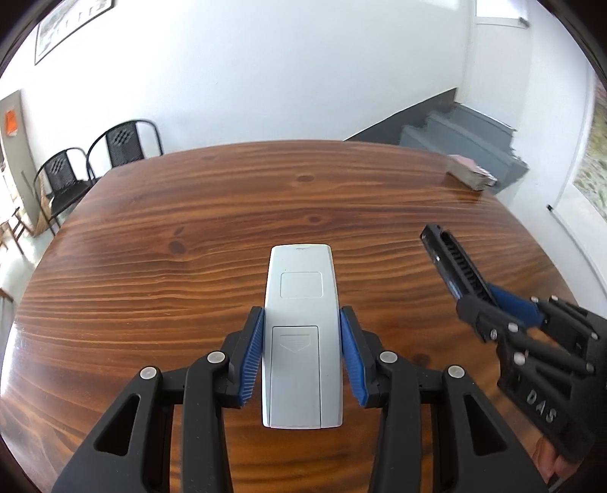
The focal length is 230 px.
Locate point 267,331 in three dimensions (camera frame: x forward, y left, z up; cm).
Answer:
(11.2, 1.6, -3.9)

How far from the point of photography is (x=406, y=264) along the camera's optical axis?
0.244 metres

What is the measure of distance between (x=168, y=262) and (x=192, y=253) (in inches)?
1.21

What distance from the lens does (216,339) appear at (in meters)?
0.175

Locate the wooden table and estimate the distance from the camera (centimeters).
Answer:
[189,243], 25.5 centimeters

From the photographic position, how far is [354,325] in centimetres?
10.0

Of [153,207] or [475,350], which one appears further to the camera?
[153,207]

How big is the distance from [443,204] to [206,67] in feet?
5.498

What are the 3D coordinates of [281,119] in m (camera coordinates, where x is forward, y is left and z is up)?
(1.482, 0.127, 0.972)

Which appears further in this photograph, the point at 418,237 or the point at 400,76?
the point at 400,76

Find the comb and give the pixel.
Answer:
(453, 266)

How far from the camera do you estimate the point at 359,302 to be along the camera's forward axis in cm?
20.8

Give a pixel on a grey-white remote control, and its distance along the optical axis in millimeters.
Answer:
(301, 303), 119 millimeters

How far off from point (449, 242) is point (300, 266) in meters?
0.123

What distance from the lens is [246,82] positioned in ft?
4.116

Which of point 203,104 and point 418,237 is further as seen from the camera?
point 203,104

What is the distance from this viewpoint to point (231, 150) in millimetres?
466

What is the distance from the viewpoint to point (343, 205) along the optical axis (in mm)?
321

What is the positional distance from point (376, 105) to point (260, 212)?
1684 millimetres

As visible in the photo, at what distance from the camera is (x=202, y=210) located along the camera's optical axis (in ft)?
0.992
